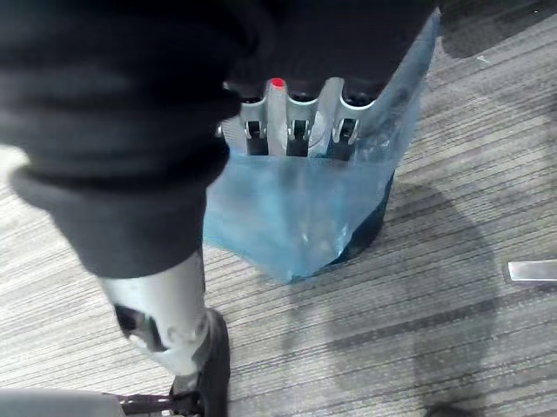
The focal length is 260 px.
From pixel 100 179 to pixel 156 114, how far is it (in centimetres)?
3.0

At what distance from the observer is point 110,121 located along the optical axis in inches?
2.77

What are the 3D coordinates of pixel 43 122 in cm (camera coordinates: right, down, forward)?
(-6.0, -2.5, 6.9)

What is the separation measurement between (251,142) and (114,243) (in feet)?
0.337

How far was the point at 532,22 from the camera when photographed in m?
0.393

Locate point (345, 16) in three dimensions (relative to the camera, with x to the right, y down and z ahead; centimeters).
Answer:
(1.6, -4.5, 5.8)

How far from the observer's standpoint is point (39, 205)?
8.9 cm

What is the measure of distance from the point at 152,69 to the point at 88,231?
64 millimetres

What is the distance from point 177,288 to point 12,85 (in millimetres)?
104

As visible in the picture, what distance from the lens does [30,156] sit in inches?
3.11

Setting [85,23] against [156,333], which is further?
[156,333]

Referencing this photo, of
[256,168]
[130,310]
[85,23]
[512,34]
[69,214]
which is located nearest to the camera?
[85,23]

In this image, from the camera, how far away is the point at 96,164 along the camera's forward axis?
0.262ft

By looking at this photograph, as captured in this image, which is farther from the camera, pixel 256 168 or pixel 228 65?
pixel 256 168

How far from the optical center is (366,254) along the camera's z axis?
0.355m

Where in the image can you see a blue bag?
[296,217]

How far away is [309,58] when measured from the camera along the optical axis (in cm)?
6.7

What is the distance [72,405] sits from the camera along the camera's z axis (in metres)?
0.165
